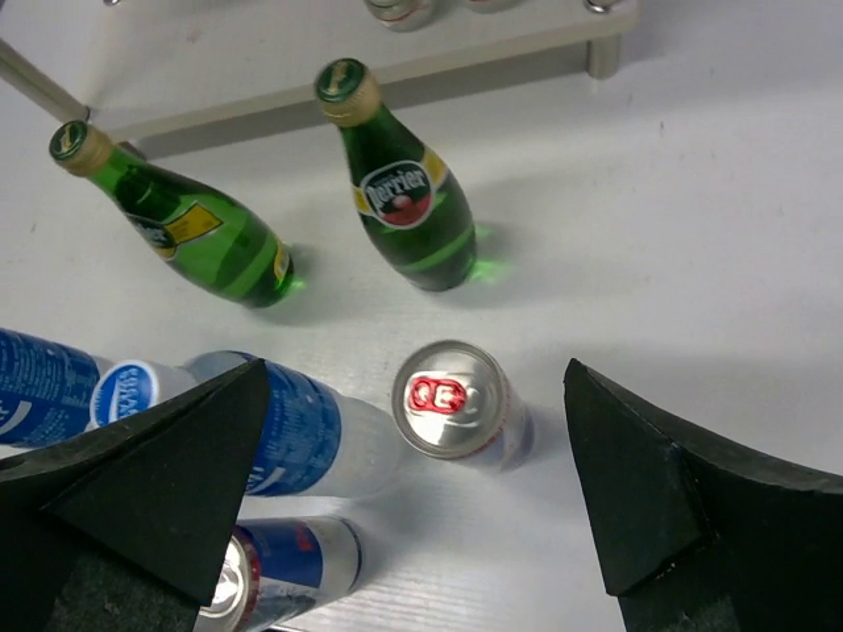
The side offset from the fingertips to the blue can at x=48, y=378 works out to 214 mm to the left.
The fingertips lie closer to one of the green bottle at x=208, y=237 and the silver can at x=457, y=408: the silver can.
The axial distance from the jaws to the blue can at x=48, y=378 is 75 mm.
